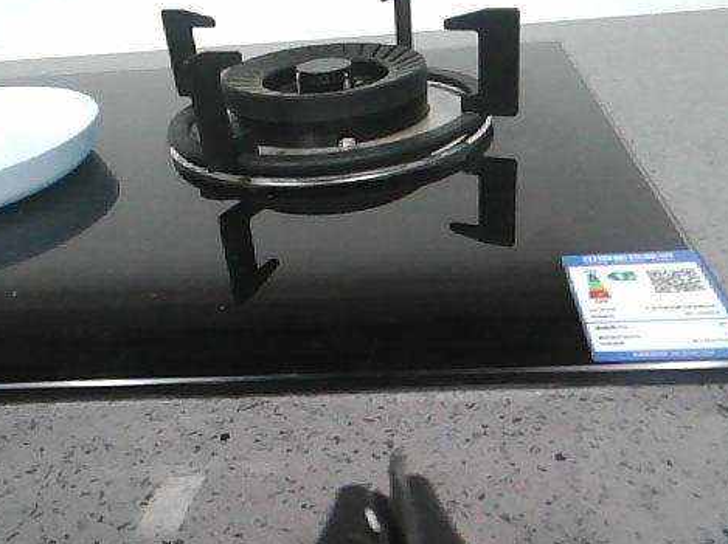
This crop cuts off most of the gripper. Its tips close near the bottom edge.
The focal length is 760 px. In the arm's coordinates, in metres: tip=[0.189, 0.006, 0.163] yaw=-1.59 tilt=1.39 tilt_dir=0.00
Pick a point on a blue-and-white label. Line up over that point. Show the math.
Blue-and-white label: at (652, 304)
Going straight down, the gripper lands: below the image
Gap right in the image: about 0.082 m
Gap up in the image: about 0.132 m
Image right, in the arm's axes = (cos(yaw), sin(yaw)) = (cos(-1.59), sin(-1.59)) = (-0.019, -1.000)
Image up, in the arm's axes = (-sin(yaw), cos(yaw)) = (1.000, -0.019)
Move = gap right * image right + gap up * image up = 0.082 * (-0.019, -1.000) + 0.132 * (1.000, -0.019) = (0.130, -0.085) m
Goal = tip + move = (0.189, 0.006) + (0.130, -0.085) = (0.319, -0.079) m
Distance to move = sqrt(0.130^2 + (-0.085)^2) = 0.155 m
Lined up to begin with (within 0.02 m)? 0.155 >= 0.02, so no
